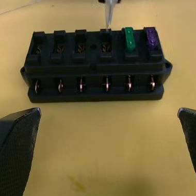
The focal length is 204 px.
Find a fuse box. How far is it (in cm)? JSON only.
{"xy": [96, 67], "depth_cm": 12.8}
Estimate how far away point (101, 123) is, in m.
0.14
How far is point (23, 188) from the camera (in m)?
0.08
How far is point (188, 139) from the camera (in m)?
0.09
